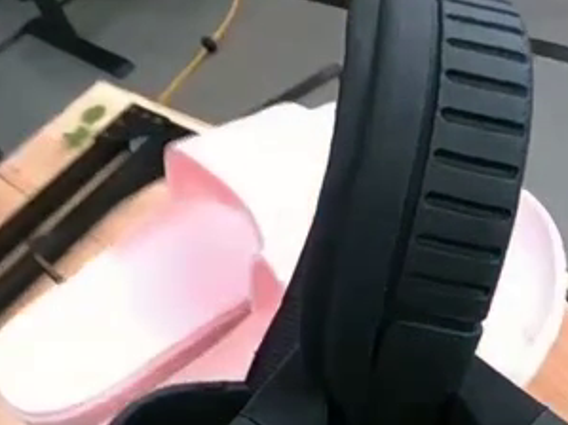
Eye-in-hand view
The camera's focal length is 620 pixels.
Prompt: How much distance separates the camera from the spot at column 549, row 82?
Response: 1.799 m

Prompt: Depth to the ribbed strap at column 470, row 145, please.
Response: 0.078 m

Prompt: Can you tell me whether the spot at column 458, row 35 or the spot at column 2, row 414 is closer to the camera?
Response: the spot at column 458, row 35

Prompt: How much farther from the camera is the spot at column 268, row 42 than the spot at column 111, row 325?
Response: 1.956 m

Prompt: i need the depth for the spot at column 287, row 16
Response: 2.322 m

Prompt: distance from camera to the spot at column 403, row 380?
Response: 0.080 m

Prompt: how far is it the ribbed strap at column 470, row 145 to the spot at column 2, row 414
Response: 0.514 m

